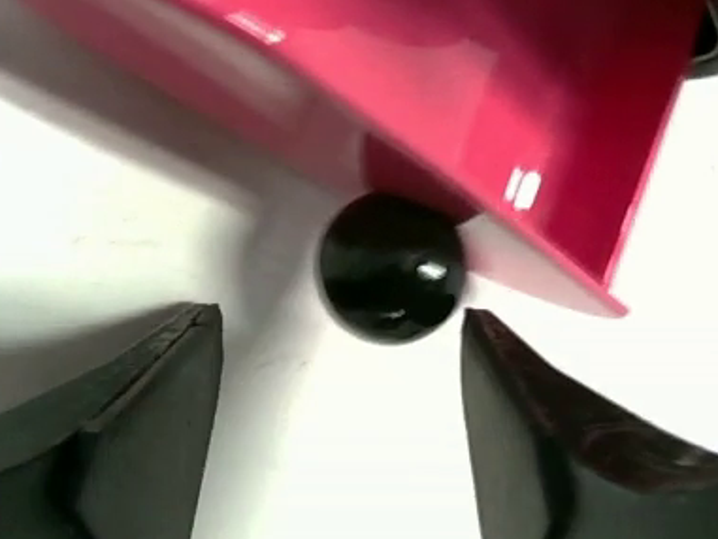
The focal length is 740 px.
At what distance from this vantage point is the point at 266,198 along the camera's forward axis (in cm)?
16.0

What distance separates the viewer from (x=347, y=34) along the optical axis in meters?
0.154

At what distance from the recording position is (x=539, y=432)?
0.276 feet

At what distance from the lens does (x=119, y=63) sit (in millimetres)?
118

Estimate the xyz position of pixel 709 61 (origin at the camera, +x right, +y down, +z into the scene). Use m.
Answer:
(0.099, -0.059, 0.205)

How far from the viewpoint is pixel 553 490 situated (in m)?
0.075

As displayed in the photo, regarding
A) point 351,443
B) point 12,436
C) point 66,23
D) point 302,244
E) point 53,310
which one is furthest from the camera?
point 351,443

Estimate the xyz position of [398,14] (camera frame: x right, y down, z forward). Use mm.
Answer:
(9, -57, 164)

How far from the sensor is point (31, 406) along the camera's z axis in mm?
95

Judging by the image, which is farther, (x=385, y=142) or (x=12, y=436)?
(x=385, y=142)

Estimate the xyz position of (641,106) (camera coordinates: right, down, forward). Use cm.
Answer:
(8.2, -4.7, 21.2)

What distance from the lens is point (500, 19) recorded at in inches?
7.49

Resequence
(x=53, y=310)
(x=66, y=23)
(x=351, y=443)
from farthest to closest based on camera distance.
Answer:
1. (x=351, y=443)
2. (x=53, y=310)
3. (x=66, y=23)

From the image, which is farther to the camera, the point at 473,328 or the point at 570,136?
the point at 570,136

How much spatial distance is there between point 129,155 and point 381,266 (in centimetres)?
5.0

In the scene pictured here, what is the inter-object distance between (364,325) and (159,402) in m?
0.047

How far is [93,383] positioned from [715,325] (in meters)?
0.495

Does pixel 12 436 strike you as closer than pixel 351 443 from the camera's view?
Yes

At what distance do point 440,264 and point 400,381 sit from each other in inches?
3.27

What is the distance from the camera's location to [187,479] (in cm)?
12.7

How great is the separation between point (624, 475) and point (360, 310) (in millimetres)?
80

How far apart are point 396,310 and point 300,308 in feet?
0.136

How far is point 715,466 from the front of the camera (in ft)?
0.238
